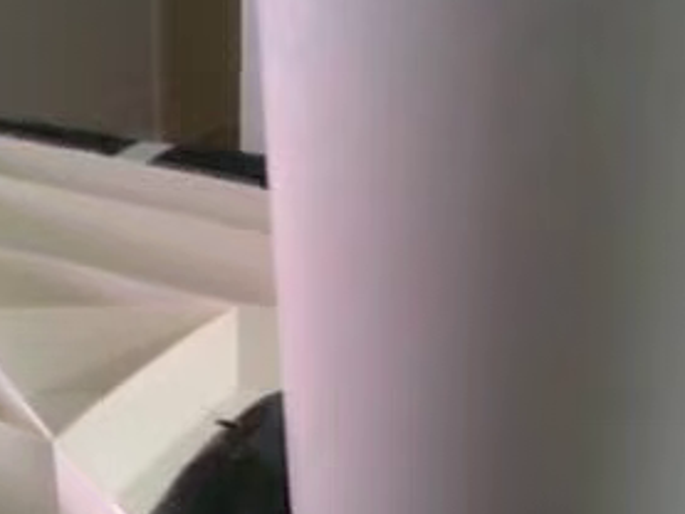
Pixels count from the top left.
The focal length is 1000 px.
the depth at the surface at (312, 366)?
Roughly 6.1 cm.

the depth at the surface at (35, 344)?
Roughly 34.2 cm.

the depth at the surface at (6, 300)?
Roughly 38.4 cm.

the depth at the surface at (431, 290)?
Roughly 5.4 cm.

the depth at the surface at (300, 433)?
Roughly 6.4 cm.

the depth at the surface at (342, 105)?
Roughly 5.6 cm.

